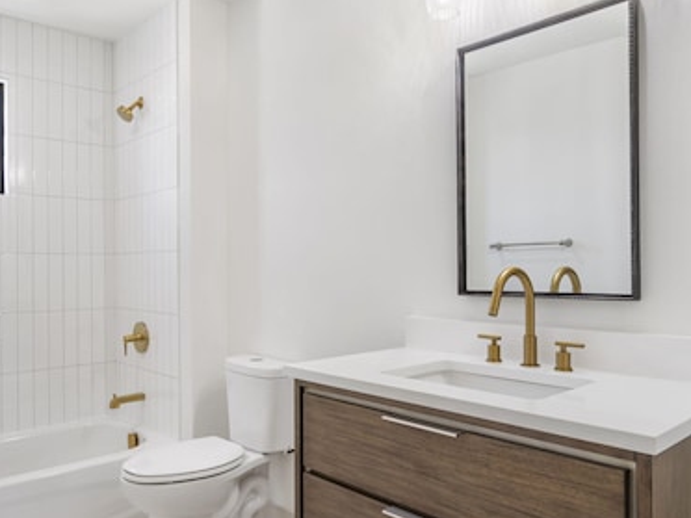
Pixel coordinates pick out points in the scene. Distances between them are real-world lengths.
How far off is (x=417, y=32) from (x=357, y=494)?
147 centimetres

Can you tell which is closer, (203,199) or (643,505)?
(643,505)

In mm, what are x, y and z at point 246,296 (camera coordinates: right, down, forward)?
(-465, 174, 2746)

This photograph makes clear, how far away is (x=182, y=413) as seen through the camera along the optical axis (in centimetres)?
273

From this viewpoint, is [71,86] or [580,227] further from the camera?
[71,86]

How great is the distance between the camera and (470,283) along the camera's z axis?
1.83 meters

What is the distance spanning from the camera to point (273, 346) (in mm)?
2595

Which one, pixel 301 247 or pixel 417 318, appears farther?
pixel 301 247

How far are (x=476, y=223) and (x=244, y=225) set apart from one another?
50.3 inches

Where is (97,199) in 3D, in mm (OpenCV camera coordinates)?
(-1396, -332, 3280)

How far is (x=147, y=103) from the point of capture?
3.03 meters

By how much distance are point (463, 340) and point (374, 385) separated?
0.53 m

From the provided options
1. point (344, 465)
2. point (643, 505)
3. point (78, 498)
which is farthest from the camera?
point (78, 498)

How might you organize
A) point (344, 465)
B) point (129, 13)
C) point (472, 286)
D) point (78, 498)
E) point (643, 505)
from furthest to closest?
point (129, 13)
point (78, 498)
point (472, 286)
point (344, 465)
point (643, 505)

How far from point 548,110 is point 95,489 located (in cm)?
228

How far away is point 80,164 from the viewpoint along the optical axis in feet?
10.6

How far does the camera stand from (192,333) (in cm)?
270

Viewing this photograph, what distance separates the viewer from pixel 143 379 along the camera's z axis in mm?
3040

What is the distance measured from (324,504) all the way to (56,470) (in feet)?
4.88

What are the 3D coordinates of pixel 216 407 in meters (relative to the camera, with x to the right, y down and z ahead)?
(-0.61, 0.70, 2.77)

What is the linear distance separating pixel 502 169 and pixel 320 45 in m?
1.01

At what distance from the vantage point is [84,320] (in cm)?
321

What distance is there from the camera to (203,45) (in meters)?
2.77
